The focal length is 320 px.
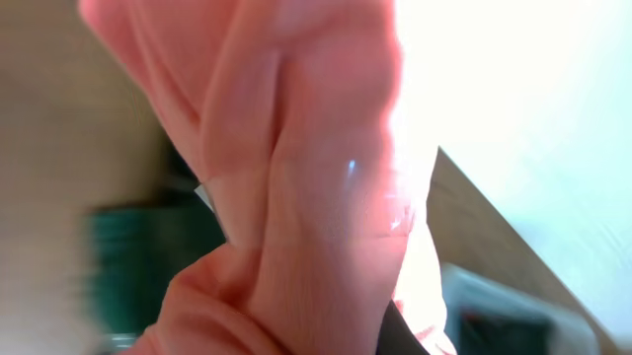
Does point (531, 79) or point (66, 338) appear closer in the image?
point (66, 338)

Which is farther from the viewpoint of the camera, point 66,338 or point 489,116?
point 489,116

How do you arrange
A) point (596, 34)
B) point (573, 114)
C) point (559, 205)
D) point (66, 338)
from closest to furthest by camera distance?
point (66, 338) → point (596, 34) → point (573, 114) → point (559, 205)

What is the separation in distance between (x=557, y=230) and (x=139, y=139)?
777 mm

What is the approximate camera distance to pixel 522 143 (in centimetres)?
52.3

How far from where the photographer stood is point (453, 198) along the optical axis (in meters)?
0.618

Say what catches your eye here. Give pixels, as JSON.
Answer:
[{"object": "cloth", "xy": [295, 177]}]

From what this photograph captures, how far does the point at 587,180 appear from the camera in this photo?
53.6 cm

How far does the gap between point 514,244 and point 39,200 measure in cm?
83.2

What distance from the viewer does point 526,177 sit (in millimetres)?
580

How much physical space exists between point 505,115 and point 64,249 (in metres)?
0.571

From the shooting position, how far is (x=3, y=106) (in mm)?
255

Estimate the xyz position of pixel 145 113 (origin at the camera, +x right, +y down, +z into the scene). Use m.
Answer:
(-0.173, -0.065, 0.319)

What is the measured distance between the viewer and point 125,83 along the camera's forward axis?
315 millimetres

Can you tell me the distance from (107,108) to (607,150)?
658mm

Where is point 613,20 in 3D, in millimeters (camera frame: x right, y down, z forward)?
(331, -178, 357)

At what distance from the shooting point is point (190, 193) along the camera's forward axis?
1.065 feet

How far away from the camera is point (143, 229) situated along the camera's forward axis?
0.958ft
